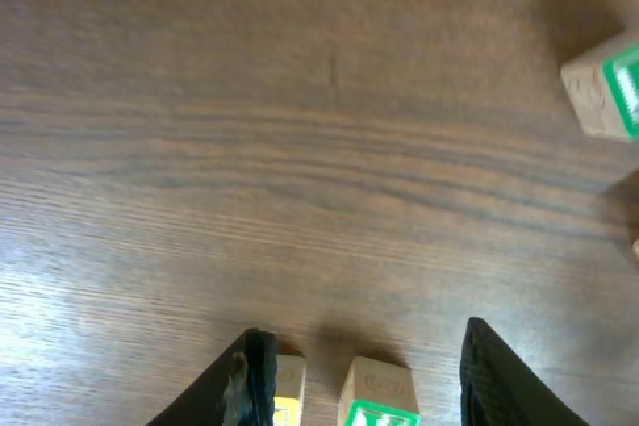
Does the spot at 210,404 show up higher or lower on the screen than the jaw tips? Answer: In the photo, the spot at 210,404 appears lower than the jaw tips.
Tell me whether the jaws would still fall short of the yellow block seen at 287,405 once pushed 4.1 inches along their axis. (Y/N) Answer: N.
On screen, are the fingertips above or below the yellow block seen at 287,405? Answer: The fingertips appear above the yellow block seen at 287,405 in the photo.
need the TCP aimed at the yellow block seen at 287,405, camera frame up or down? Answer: I'd say down.
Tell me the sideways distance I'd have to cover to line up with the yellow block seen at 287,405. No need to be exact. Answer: That's 1 inch left.
